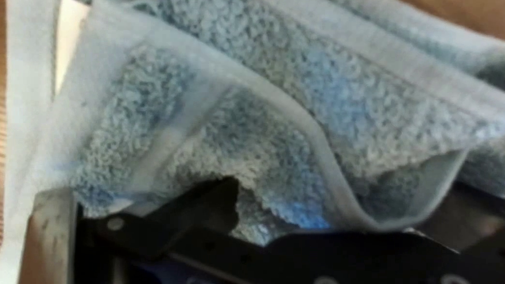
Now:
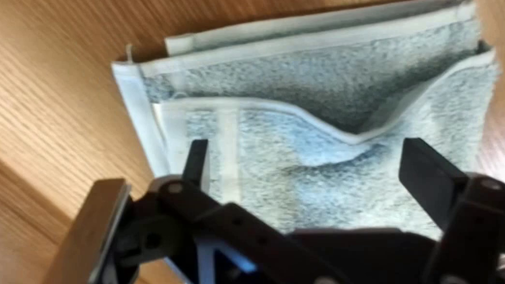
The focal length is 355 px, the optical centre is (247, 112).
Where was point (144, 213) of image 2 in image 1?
on the gripper
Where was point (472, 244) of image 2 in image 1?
on the gripper
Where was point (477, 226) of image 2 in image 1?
on the gripper
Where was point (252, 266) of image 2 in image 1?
on the gripper
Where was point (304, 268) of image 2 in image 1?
on the gripper
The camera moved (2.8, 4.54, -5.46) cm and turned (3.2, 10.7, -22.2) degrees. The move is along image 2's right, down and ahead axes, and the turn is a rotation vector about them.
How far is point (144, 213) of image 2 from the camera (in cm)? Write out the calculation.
Same point in image 1: it moves with the camera, so can't triangulate
Depth by eye ~ 10.8 cm
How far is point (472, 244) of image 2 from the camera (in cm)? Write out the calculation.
Same point in image 1: it moves with the camera, so can't triangulate
Depth by eye ~ 8.1 cm
